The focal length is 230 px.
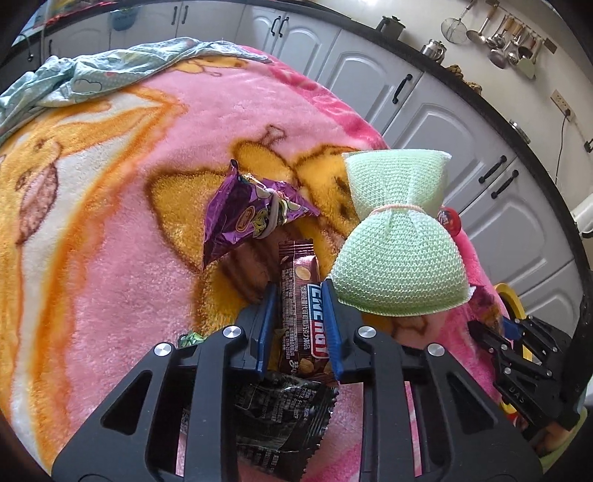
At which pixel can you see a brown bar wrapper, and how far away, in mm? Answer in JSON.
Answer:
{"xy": [300, 315], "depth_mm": 104}

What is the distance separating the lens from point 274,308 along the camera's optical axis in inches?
3.98

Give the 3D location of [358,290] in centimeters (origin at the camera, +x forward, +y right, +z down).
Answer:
(12.1, 3.4, 3.0)

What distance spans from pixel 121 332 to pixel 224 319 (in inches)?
2.26

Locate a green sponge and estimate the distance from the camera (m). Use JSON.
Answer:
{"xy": [397, 237], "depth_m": 0.124}

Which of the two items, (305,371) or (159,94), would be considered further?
(159,94)

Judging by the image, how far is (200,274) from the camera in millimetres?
115

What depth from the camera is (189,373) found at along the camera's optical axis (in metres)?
0.062

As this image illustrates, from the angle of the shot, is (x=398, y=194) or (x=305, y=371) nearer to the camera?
(x=305, y=371)

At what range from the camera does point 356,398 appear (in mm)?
102

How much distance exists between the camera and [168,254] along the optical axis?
0.113 metres

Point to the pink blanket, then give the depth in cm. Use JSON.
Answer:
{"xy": [122, 278], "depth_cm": 9.6}

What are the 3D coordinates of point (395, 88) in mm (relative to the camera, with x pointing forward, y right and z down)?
(619, 342, -511)

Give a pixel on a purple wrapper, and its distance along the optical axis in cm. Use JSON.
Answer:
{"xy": [245, 215], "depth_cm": 11.5}

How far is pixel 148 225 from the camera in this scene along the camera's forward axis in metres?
0.117

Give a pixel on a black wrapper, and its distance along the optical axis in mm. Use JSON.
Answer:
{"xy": [282, 419], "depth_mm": 66}

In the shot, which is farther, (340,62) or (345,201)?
(340,62)

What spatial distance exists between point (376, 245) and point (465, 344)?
0.468 feet

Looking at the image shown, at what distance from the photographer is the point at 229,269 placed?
0.401 feet

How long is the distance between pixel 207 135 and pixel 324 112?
171 millimetres

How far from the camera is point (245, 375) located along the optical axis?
64 millimetres

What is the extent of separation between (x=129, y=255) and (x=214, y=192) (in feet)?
0.231
